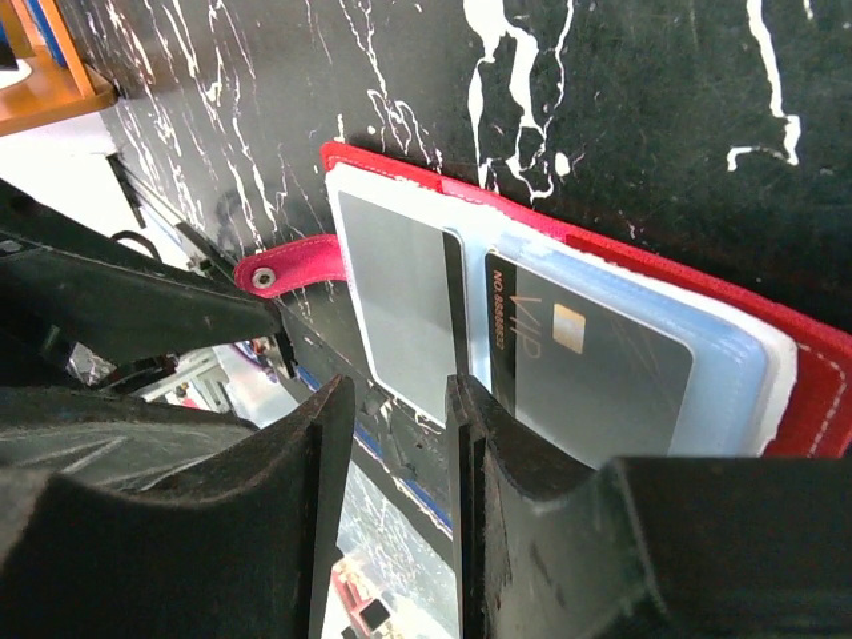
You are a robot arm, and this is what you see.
To slide the dark credit card marked VIP at [586, 360] away from the grey credit card at [400, 306], which way do I push it, right or left, from the camera's view?
right
Which direction, right or left, would you tug the dark credit card marked VIP at [586, 360] to get it nearer the middle of the image?
left
